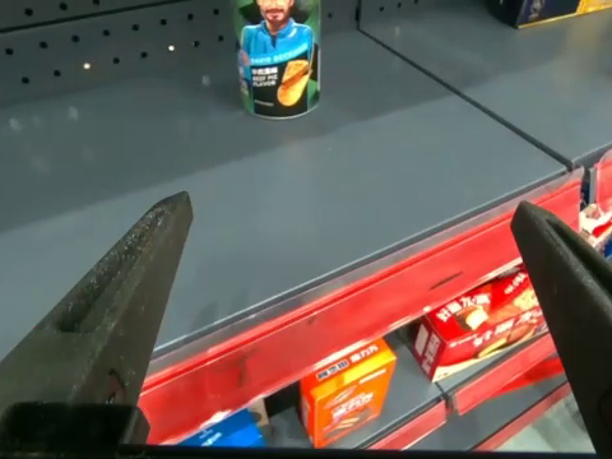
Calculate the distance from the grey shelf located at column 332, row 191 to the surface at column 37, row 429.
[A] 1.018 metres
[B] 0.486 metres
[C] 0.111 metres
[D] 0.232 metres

D

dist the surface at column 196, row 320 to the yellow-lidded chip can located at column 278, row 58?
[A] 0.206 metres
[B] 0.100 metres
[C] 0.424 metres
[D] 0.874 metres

A

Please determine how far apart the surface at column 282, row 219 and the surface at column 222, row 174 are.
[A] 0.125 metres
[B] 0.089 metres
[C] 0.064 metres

C

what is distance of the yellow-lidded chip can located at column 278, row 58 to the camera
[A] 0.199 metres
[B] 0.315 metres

B

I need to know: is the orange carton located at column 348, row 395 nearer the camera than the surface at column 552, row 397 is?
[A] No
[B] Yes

B

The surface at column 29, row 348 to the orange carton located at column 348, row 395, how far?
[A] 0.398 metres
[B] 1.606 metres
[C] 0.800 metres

A

